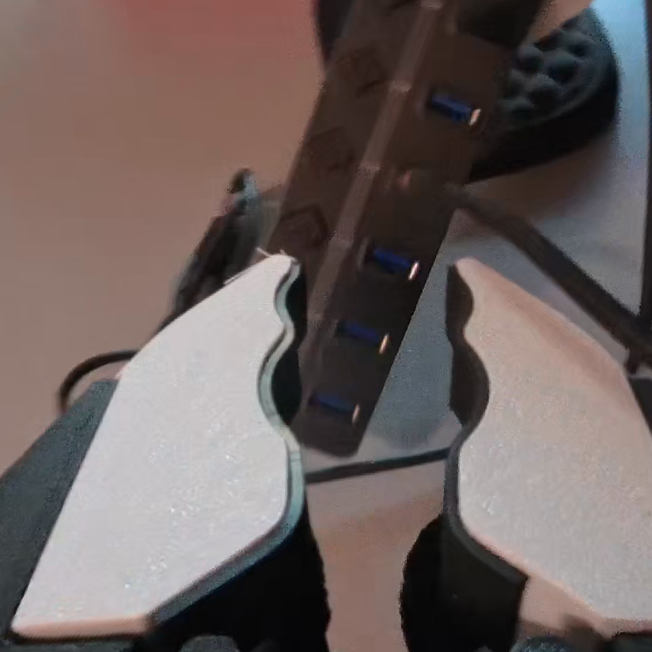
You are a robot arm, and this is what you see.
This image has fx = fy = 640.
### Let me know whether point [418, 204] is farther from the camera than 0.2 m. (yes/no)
no

